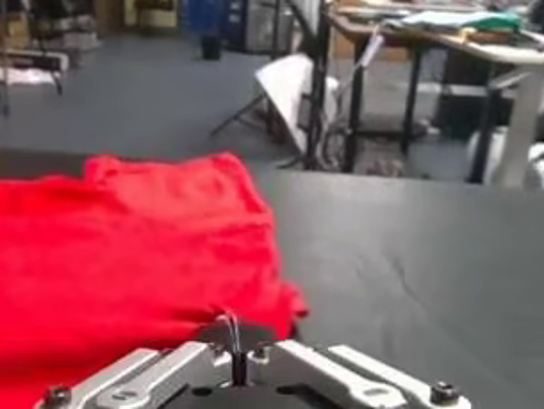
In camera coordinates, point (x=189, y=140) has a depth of 127in.
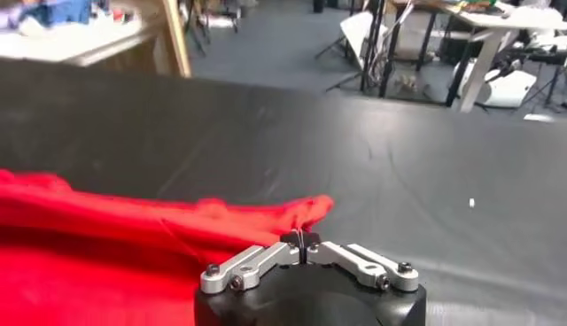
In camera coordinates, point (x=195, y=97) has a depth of 21in.
